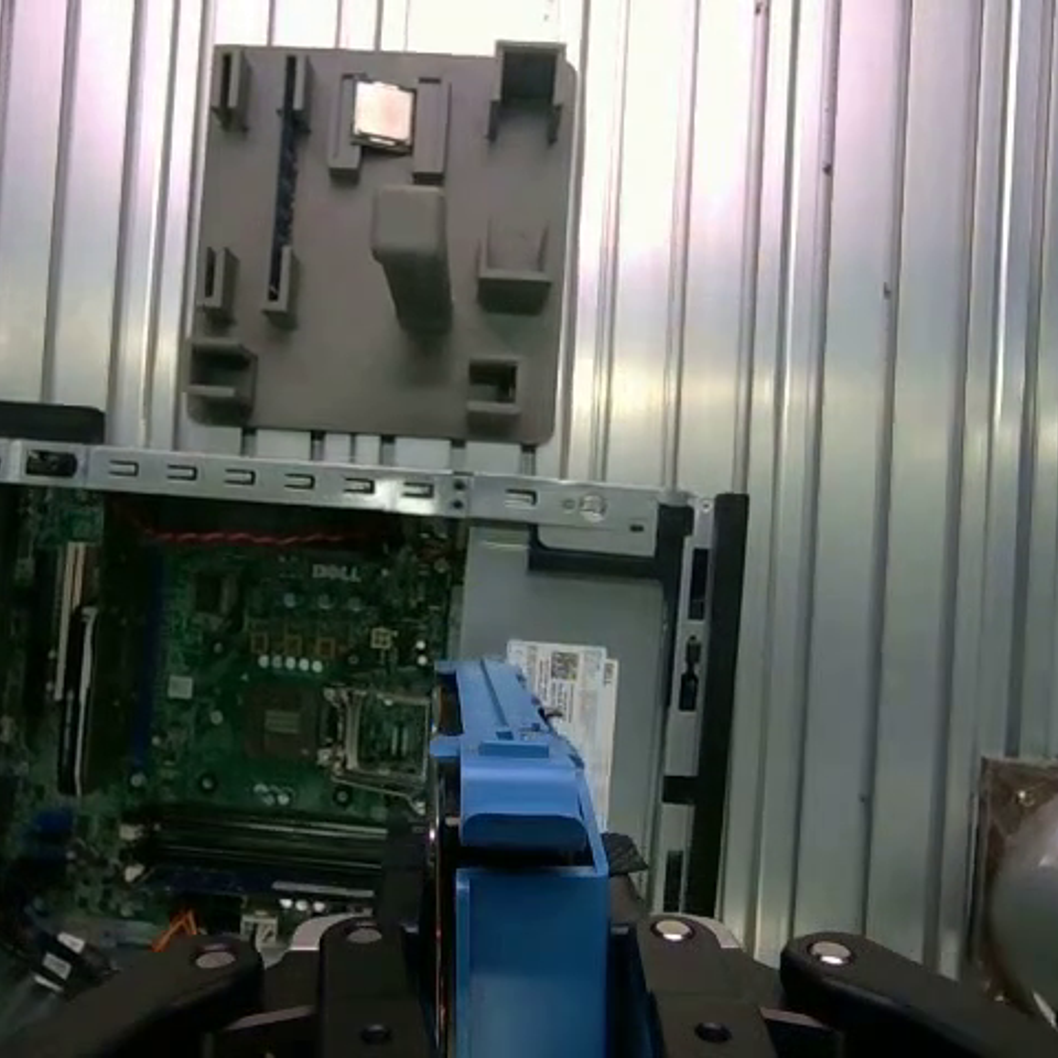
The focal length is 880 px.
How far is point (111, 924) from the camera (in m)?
0.476
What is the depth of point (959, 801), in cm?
48.5
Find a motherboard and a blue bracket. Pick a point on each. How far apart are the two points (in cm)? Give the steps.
Motherboard: pixel (219, 706), depth ≈ 47.8 cm
Blue bracket: pixel (532, 871), depth ≈ 12.2 cm
Offset across the image ≈ 14.3 cm
Depth offset = 47.8 − 12.2 = 35.6 cm
Straight-line distance = √(offset across the image² + depth offset²) = √(14.3² + 35.6²) = 38.4 cm
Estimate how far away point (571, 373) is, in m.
0.496
